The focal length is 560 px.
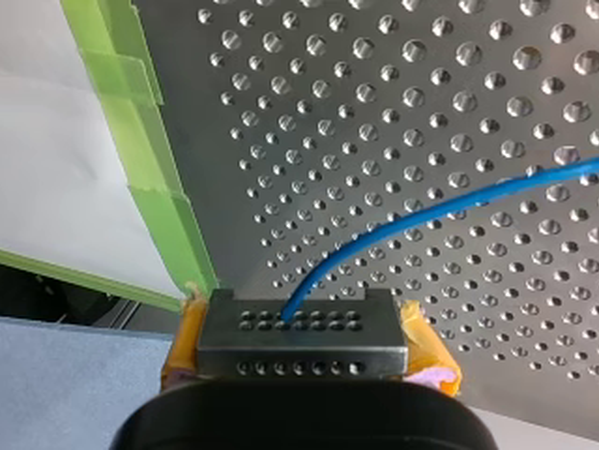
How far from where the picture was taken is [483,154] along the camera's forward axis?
240 mm

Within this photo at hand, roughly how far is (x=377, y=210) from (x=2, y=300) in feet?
2.395

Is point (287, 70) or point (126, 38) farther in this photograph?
point (126, 38)

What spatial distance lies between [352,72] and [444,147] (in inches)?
2.00

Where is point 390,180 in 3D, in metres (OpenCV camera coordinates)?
(0.043, -0.021, 0.270)

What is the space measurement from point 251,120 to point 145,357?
0.270 m

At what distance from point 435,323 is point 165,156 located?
0.610 ft

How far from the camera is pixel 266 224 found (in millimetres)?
330

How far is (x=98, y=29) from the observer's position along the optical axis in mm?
273

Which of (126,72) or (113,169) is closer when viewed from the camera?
(126,72)

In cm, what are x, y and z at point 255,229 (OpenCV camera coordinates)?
(-2.6, 0.3, 33.8)

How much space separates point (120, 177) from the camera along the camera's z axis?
35.4 cm

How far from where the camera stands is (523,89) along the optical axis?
213 millimetres

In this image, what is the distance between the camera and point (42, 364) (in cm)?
50.6

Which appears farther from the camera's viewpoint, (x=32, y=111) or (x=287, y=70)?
(x=32, y=111)

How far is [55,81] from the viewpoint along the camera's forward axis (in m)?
0.317

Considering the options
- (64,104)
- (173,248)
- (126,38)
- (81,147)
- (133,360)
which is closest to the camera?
(126,38)

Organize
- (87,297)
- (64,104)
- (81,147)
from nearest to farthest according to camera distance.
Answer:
1. (64,104)
2. (81,147)
3. (87,297)

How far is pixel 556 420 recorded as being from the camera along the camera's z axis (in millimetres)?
360

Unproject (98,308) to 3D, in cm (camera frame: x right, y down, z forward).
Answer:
(-36.0, 14.9, 100.0)

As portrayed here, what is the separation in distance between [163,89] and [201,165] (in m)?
0.049

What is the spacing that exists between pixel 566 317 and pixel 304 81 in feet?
0.593

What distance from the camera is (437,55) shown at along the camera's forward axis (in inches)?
8.53
